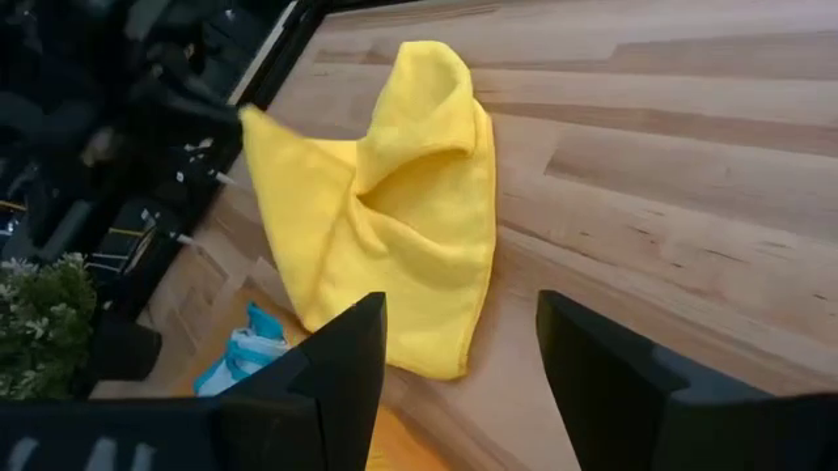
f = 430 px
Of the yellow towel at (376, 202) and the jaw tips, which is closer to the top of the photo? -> the yellow towel at (376, 202)
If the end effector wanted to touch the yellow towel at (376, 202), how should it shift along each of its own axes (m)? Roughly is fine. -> 0.06 metres to the left, 0.05 metres down and 0.29 metres forward
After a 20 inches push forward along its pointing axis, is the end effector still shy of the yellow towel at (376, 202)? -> no
